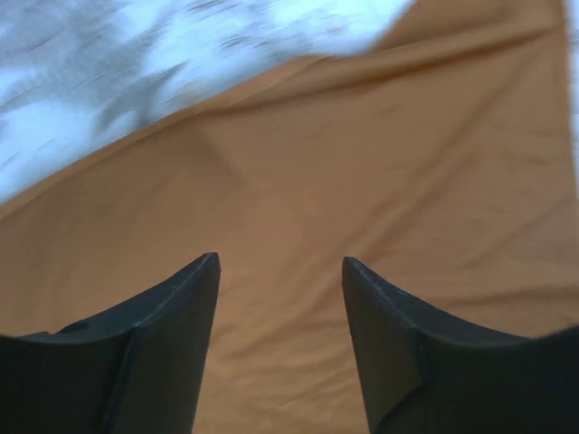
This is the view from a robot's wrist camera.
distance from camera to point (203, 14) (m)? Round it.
0.19 metres
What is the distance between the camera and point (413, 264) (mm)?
291 millimetres
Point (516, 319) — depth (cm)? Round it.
36 centimetres
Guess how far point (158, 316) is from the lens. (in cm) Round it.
8 centimetres
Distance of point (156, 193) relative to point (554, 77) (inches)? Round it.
12 inches
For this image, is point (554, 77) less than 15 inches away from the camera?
yes
